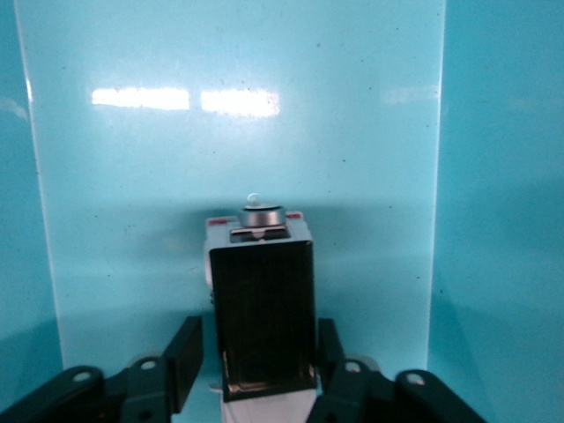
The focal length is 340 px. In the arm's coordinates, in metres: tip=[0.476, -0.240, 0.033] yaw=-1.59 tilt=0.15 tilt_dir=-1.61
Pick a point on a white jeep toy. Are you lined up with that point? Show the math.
White jeep toy: at (262, 308)
Where the gripper would land: (261, 337)
Error right in the image: about -0.001 m
Error up in the image: about 0.021 m
Image right, in the arm's axes = (cos(yaw), sin(yaw)) = (cos(-1.59), sin(-1.59)) = (-0.019, -1.000)
Image up, in the arm's axes = (-sin(yaw), cos(yaw)) = (1.000, -0.019)
Move = error right * image right + error up * image up = -0.001 * (-0.019, -1.000) + 0.021 * (1.000, -0.019) = (0.021, 0.001) m
Goal = tip + move = (0.476, -0.240) + (0.021, 0.001) = (0.497, -0.239) m
Length of the move = sqrt(0.021^2 + 0.001^2) = 0.021 m
Lined up (within 0.02 m)? 0.021 >= 0.02, so no
